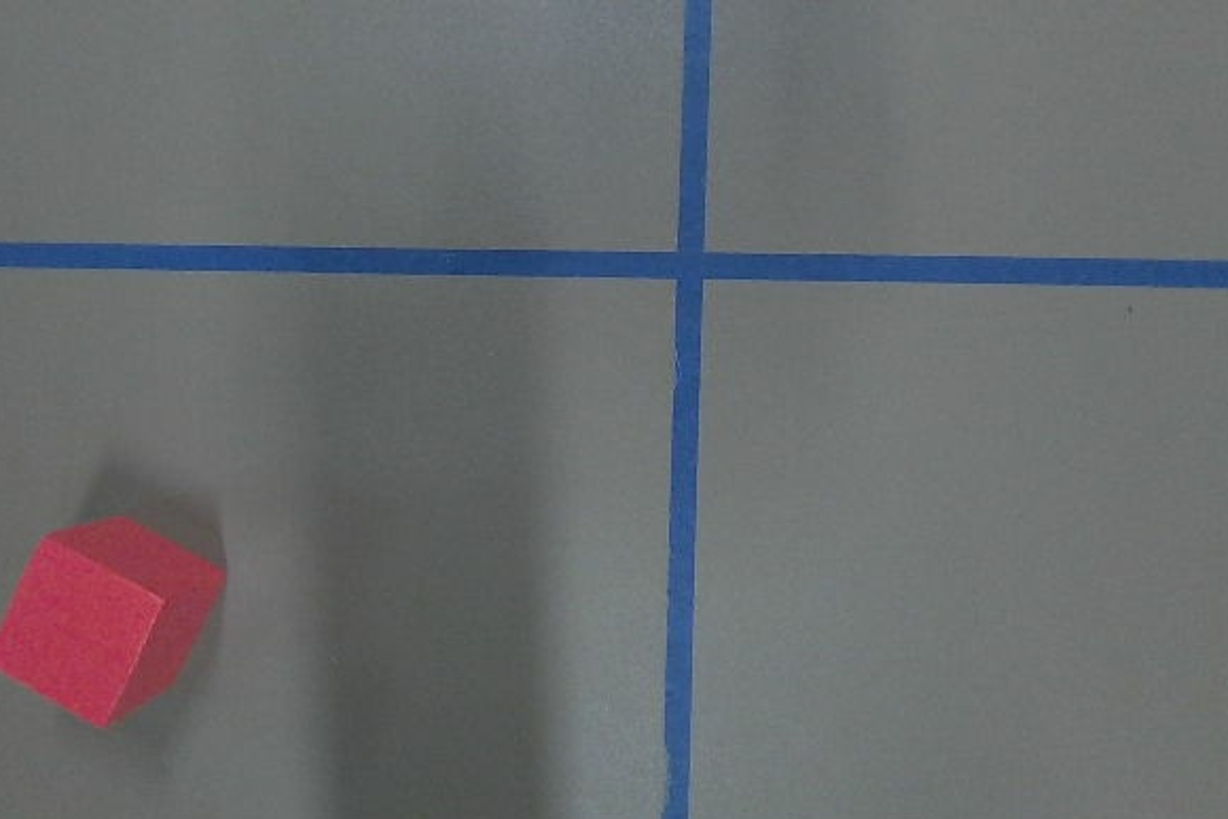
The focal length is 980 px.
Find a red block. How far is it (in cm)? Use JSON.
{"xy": [111, 606], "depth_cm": 33.5}
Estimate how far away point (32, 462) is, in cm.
38.8
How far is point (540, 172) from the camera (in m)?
0.374
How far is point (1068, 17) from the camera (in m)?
0.360
